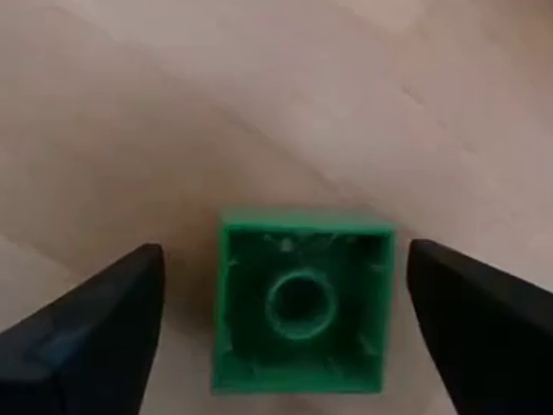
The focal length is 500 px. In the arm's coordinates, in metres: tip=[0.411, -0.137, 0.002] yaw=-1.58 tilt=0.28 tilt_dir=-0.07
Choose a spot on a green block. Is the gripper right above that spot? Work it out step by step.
Green block: at (302, 305)
Going straight down, the gripper lands at: (287, 268)
Error right in the image ≈ 0.002 m
Error up in the image ≈ -0.005 m
Image right, in the arm's axes = (cos(yaw), sin(yaw)) = (cos(-1.58), sin(-1.58)) = (-0.009, -1.000)
Image up, in the arm's axes = (-sin(yaw), cos(yaw)) = (1.000, -0.009)
Move = error right * image right + error up * image up = 0.002 * (-0.009, -1.000) + (-0.005) * (1.000, -0.009) = (-0.005, -0.002) m
Target = tip + move = (0.411, -0.137) + (-0.005, -0.002) = (0.406, -0.139) m
Length of the move = sqrt((-0.005)^2 + (-0.002)^2) = 0.005 m
Lined up (within 0.02 m)? 0.005 < 0.02, so yes
